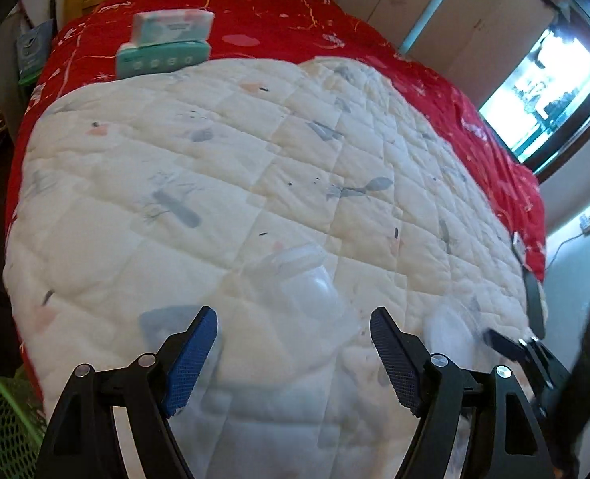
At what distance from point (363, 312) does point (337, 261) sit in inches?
1.90

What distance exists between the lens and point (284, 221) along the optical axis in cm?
20.5

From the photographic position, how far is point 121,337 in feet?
0.35

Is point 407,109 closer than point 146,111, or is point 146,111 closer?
point 146,111

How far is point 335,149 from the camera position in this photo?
280 mm

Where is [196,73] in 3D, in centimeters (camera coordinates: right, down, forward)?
(-13.7, -23.4, 27.1)

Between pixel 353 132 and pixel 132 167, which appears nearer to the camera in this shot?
pixel 132 167

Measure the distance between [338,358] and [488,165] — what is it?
2.534 feet

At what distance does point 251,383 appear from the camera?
0.13 m

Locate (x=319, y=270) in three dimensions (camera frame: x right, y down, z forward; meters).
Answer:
(0.019, 0.025, 0.193)

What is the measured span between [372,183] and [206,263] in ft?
0.67

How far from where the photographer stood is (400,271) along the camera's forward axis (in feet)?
0.74

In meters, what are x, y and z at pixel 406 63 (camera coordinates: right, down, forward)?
(0.551, -0.875, 0.901)

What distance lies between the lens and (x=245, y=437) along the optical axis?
0.11 metres

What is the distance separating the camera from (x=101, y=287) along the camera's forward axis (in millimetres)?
115

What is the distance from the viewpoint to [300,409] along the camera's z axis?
0.13 meters

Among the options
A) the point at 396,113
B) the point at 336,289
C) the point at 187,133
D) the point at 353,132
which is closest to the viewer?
the point at 336,289

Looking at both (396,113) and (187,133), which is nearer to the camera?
(187,133)

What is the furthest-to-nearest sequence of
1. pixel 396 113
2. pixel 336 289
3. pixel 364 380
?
1. pixel 396 113
2. pixel 336 289
3. pixel 364 380

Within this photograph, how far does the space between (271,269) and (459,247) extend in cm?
26.0

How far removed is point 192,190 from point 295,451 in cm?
20.1

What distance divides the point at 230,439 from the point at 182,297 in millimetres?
92

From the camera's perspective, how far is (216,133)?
0.23 meters
